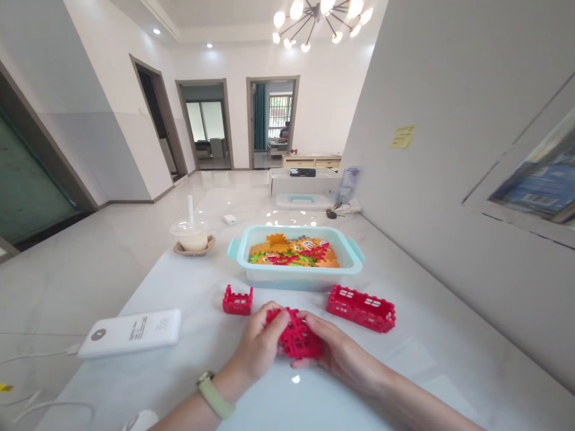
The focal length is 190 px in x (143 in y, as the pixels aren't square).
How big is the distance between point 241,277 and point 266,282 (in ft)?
0.262

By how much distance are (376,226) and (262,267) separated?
528 millimetres

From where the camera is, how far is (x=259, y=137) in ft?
20.810

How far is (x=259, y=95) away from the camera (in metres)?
5.711

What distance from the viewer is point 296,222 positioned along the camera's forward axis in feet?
13.102

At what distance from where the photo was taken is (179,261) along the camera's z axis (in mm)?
468

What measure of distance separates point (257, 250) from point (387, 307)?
11.47 inches

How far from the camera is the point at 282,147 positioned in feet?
16.162

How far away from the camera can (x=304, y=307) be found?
392 millimetres

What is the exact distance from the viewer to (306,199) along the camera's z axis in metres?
0.941

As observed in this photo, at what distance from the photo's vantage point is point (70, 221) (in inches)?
79.34

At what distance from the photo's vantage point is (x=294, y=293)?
0.422m

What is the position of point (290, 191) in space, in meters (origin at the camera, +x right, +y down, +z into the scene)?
(0.012, -0.168, 1.006)

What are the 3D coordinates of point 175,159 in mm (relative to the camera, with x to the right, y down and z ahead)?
(-2313, -1555, 3485)

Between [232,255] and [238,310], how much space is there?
0.449 feet

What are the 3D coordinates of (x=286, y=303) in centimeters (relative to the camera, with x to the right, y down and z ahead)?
(-0.3, 24.2, 39.4)

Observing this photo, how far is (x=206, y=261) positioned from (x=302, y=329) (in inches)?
12.67
